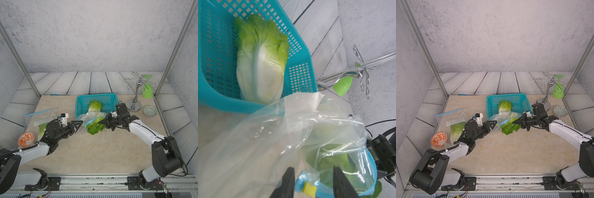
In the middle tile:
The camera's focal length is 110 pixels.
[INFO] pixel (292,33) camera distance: 30.5 cm.
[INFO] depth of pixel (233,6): 24.2 cm.
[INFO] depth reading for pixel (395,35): 54.7 cm.
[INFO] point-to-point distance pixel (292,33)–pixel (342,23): 32.9 cm.
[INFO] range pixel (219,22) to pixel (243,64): 9.7 cm.
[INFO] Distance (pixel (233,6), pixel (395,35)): 72.8 cm.
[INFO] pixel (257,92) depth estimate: 19.6 cm.
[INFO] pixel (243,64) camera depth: 20.5 cm.
